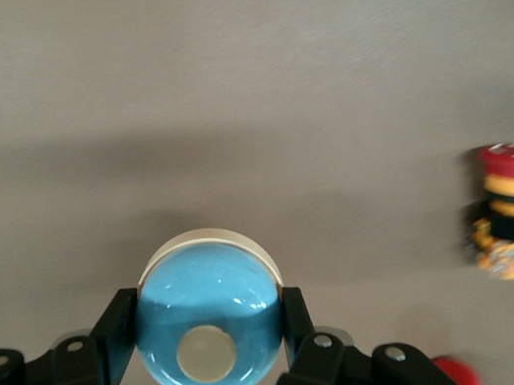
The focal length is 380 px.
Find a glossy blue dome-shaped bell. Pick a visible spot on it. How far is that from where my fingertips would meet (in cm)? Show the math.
Where the fingertips would meet: at (208, 304), depth ≈ 16.4 cm
Glossy blue dome-shaped bell: at (208, 324), depth ≈ 12.7 cm
Ahead = object depth - fingertip depth = 12.7 - 16.4 = -3.7 cm
Right of the fingertips ≈ 0.2 cm
Down from the fingertips ≈ -0.7 cm
Distance = √(ahead² + right² + down²) = √((-3.7)² + 0.2² + (-0.7)²) = 3.8 cm
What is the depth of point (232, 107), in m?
0.237
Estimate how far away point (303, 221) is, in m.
0.249
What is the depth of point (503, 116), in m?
0.233
